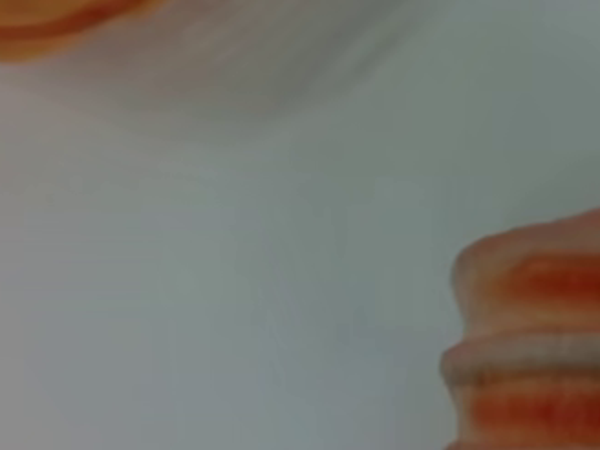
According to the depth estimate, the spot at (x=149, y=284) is 24.9 cm from the camera.
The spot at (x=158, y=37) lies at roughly 25.7 cm from the camera.
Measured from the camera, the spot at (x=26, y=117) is 25.6 cm away.
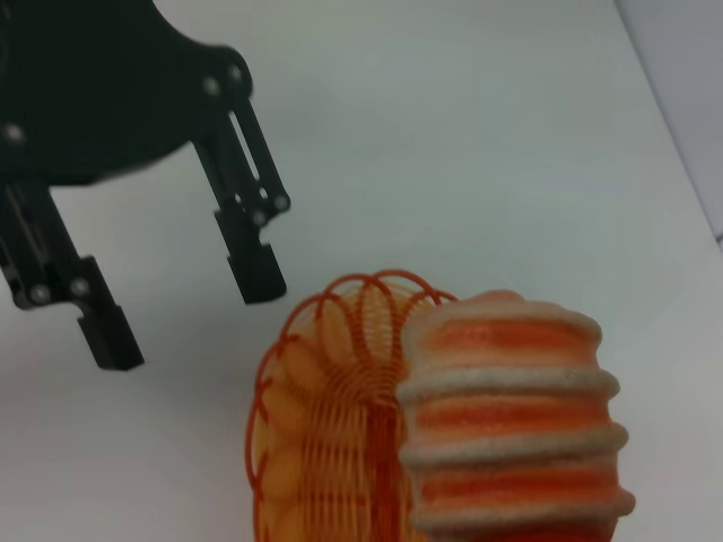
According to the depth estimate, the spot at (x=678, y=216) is 46.2 cm from the camera.
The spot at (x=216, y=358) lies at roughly 34.6 cm from the camera.
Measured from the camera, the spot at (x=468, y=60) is 49.3 cm away.
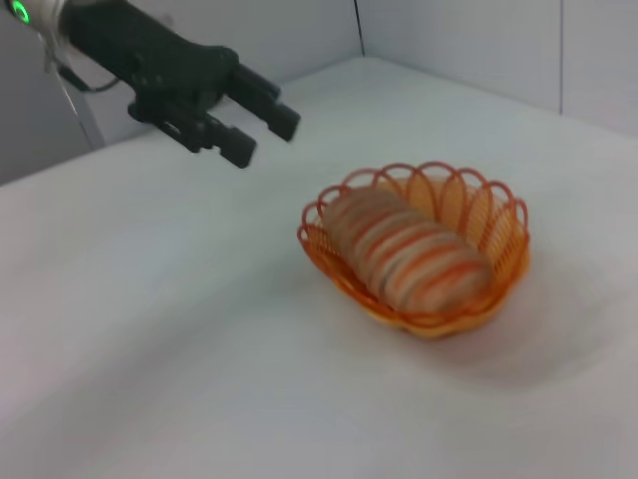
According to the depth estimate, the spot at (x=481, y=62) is 65.9 cm from the camera.
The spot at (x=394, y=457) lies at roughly 30.0 cm from the camera.
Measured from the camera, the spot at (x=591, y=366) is 32.3 cm away.
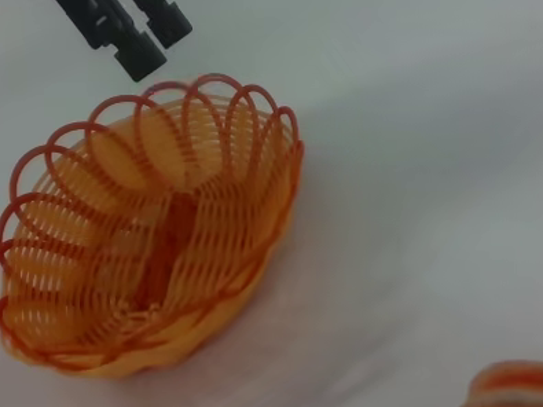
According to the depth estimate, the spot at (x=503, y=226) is 37.9 cm from the camera.
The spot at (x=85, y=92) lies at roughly 54.2 cm from the camera.
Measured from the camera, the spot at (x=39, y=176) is 46.8 cm away.
